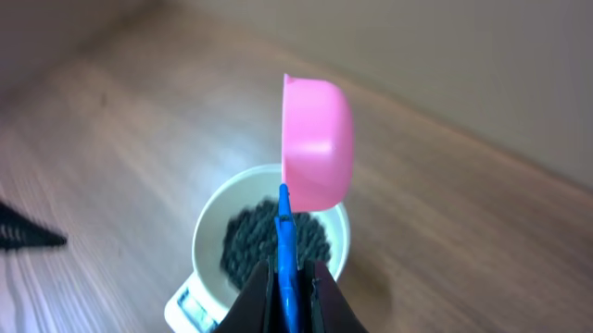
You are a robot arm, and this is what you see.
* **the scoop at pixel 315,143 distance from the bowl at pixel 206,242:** 254 mm
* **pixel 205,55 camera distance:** 658 mm
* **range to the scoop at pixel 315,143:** 136 mm
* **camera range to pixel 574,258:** 351 mm
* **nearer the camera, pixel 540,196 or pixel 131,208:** Pixel 540,196
